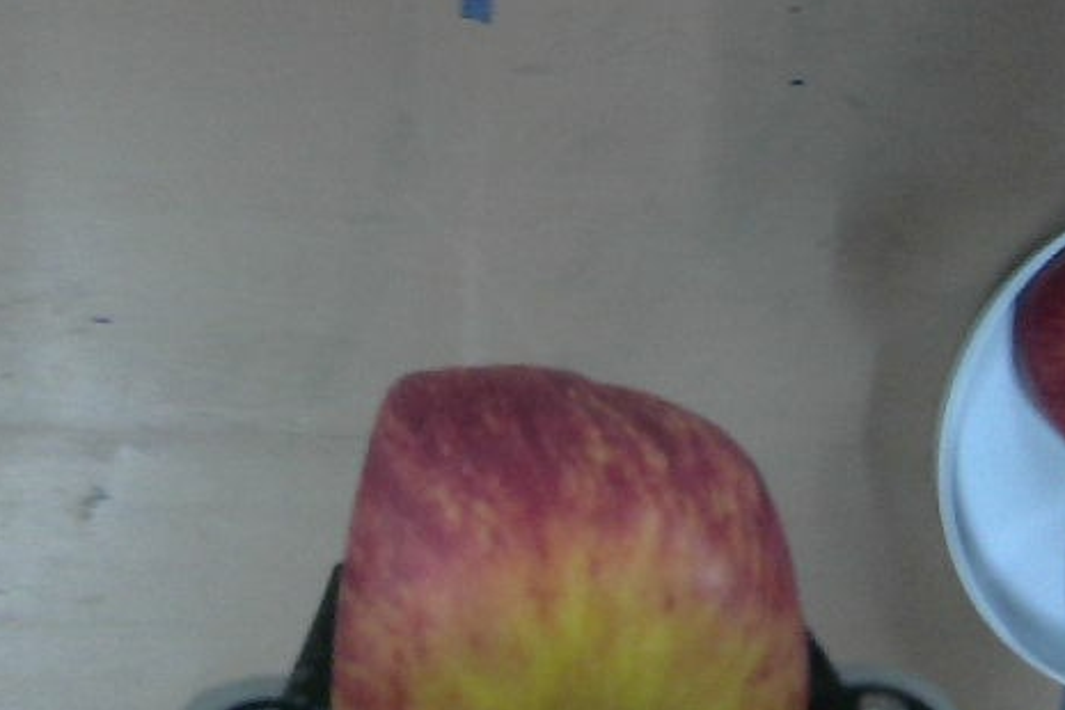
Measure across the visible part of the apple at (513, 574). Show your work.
True size ≈ 5.3 cm
Edge pixels: (342, 574), (793, 574)
Size in the image = 793 - 342 = 451 px
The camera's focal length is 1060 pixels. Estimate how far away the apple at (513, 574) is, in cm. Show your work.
Depth = focal length * true size / size in the image = 1060 * 5.3 / 451 = 12.5 cm
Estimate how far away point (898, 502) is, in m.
0.370
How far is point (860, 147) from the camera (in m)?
0.355
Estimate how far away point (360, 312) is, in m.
0.348
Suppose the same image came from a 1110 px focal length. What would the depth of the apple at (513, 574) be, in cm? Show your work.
Depth = focal length * true size / size in the image = 1110 * 5.3 / 451 = 13.0 cm
